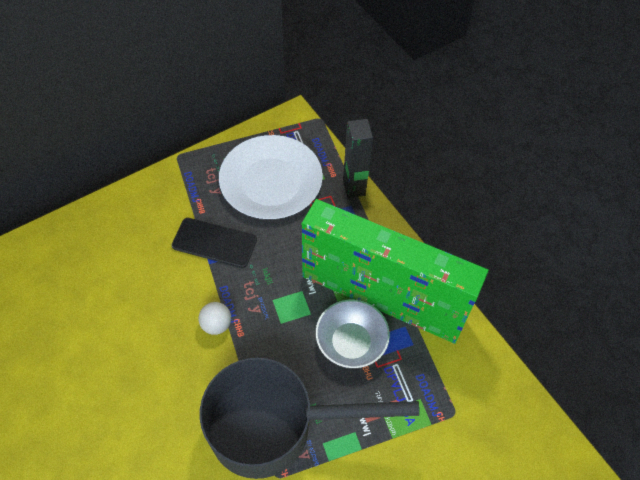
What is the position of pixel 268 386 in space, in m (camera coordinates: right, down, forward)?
(-0.088, 0.249, 1.185)

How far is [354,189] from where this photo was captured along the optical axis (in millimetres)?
1367

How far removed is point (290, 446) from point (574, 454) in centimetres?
46.4

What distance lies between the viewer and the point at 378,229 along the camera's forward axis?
113.1 centimetres

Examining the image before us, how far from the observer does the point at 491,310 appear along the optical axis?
78.76 inches

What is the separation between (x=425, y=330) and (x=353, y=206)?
29.3 centimetres

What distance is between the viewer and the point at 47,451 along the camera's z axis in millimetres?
1129

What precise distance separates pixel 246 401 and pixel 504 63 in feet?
5.882

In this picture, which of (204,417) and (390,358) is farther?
(390,358)

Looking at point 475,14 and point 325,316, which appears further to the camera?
point 475,14

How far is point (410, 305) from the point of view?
3.915 ft

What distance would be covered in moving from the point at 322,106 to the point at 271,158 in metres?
1.001

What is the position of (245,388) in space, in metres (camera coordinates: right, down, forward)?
(-0.126, 0.252, 1.183)

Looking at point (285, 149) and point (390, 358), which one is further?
point (285, 149)

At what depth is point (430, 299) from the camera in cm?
114.5

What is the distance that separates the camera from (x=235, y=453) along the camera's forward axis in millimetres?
1127

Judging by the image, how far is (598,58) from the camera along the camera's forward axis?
99.34 inches

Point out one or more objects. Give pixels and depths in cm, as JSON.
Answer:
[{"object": "box", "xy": [357, 157], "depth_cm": 128.0}, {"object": "ball", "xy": [214, 318], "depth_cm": 119.4}]
